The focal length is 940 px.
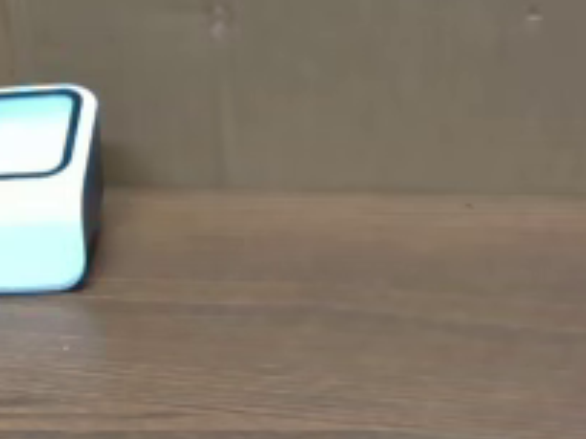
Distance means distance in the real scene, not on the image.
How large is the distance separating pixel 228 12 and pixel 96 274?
7.57 inches

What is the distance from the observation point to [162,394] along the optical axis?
0.434 m

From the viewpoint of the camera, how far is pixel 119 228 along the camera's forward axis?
60.0 cm

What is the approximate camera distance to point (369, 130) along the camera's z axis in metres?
0.625

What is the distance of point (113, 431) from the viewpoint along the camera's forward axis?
1.333ft

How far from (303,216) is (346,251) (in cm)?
5.5

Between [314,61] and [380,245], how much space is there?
5.15 inches

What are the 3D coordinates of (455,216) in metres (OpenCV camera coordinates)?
(0.097, -0.001, 0.602)

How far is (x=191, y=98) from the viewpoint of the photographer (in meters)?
0.635

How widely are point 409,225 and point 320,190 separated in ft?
0.267

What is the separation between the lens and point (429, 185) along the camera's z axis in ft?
2.086

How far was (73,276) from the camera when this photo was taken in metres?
0.517

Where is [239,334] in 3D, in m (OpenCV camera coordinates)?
(-0.029, 0.059, 0.481)

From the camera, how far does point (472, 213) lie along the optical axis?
606mm

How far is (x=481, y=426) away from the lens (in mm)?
411

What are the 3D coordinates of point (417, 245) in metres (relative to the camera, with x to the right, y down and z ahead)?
(0.070, 0.015, 0.566)
